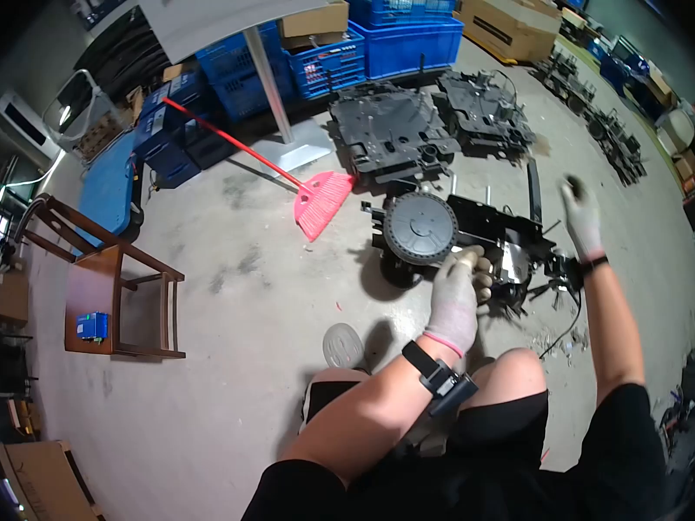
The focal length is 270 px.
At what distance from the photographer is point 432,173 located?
1051 millimetres

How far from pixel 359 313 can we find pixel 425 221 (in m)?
0.459

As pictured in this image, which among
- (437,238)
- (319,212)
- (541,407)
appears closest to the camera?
(541,407)

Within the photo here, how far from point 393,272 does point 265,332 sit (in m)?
0.498

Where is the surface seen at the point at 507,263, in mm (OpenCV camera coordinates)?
(376, 2, 545)

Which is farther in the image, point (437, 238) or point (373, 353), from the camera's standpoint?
point (373, 353)

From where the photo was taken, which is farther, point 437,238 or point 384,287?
point 384,287

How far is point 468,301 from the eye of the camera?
294 mm

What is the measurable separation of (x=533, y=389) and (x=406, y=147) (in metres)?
0.857

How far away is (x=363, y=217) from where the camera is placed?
40.13 inches

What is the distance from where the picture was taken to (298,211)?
0.986m

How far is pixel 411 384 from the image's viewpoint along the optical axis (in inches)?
10.95

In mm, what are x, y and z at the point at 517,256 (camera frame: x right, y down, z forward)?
(406, -16, 544)

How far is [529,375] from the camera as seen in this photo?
0.351m

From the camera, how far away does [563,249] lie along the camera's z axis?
1.716 ft

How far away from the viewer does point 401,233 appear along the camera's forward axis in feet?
1.829

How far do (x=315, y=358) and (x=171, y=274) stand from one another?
2.212 feet

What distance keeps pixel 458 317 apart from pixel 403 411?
128 millimetres

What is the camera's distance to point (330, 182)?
1.016 meters

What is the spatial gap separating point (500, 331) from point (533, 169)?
0.581 metres

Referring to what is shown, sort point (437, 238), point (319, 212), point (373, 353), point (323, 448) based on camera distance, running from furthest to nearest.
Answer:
point (319, 212) > point (373, 353) > point (437, 238) > point (323, 448)

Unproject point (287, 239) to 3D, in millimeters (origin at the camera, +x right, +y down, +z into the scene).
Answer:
(-232, -80, 1010)
